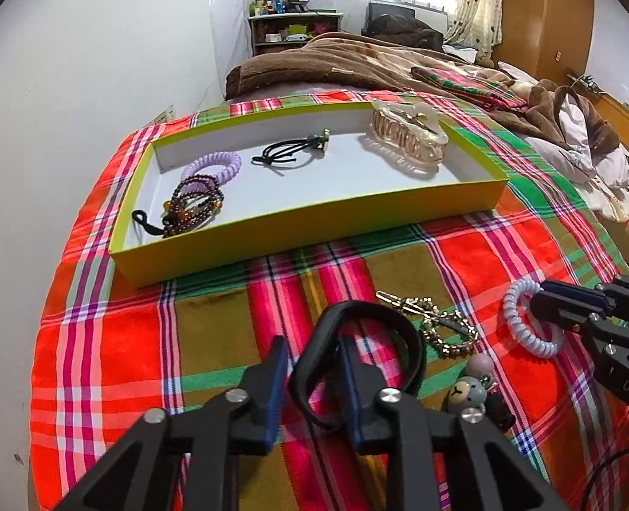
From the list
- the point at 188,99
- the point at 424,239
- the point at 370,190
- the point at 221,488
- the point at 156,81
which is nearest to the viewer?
the point at 221,488

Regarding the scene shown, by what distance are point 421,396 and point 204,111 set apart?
1.269ft

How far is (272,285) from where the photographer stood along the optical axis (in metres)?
0.146

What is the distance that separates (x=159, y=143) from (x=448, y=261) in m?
0.263

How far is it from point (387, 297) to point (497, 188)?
0.428 feet

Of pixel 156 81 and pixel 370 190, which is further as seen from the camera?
pixel 156 81

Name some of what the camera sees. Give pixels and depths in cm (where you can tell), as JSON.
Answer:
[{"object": "black band", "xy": [360, 319]}, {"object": "gold chain", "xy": [438, 328]}, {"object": "tray", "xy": [316, 230], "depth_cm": 15.3}]

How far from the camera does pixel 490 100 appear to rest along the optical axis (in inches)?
20.46

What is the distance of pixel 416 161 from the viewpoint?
22.1 centimetres

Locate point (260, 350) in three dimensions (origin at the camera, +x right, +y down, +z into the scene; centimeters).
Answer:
(-2.6, 4.5, 12.4)

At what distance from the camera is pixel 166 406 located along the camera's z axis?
0.101 m

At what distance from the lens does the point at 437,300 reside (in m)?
0.139

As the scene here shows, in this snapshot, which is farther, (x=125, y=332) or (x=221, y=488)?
(x=125, y=332)

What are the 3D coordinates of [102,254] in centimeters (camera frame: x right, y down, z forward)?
(-16.1, -0.4, 16.1)

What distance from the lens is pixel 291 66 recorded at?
42.3 centimetres

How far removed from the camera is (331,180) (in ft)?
0.673

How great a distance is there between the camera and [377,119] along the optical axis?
238 millimetres

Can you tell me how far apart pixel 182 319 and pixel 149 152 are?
0.170 metres
